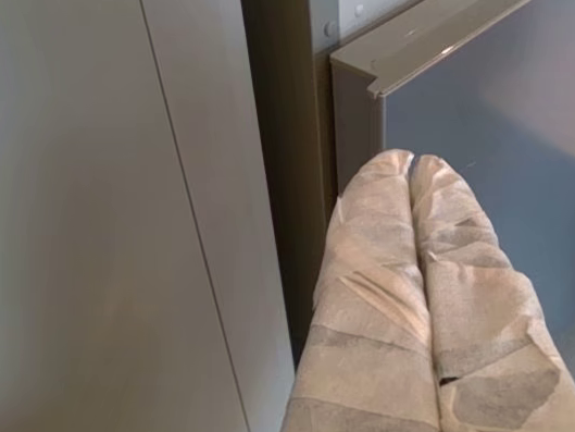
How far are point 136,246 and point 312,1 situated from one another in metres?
0.189

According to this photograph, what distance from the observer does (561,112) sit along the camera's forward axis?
0.658m

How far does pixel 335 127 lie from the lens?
1.674ft

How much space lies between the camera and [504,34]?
0.503 metres

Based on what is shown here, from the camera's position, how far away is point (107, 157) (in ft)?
1.332

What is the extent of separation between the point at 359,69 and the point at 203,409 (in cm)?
32.6

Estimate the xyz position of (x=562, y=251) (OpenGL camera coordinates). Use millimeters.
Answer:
(360, -46, -900)

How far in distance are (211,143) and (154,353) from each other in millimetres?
167

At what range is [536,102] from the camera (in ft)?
1.975

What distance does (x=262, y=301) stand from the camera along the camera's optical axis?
60.1 centimetres

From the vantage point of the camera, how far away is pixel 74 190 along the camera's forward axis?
402 millimetres

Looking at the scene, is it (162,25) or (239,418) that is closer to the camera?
(162,25)

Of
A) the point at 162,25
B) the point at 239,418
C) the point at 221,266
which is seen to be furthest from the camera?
the point at 239,418

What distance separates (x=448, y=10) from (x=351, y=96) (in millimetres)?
106

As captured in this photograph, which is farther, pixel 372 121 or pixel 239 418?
pixel 239 418

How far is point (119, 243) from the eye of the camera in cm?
44.6

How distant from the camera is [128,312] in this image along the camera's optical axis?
48.5cm

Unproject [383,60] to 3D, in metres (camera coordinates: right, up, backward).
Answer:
(0.062, 0.100, -0.452)

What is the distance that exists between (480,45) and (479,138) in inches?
3.63

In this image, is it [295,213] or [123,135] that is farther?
[295,213]

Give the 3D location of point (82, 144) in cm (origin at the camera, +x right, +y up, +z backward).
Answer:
(-10.9, 3.9, -39.0)

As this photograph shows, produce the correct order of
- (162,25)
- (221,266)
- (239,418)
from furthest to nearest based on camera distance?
(239,418) → (221,266) → (162,25)

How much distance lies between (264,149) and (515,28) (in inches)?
8.14
